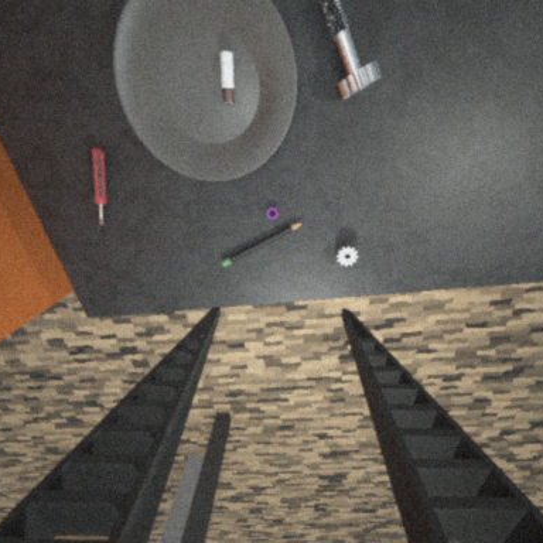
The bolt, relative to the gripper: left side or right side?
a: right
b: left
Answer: a
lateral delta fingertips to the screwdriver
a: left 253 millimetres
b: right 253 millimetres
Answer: a
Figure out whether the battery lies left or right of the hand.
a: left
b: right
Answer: a
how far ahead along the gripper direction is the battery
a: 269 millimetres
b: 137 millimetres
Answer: a
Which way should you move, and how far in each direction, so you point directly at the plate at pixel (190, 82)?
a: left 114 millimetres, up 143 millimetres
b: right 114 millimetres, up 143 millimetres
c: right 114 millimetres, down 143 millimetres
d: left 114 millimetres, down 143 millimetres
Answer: a
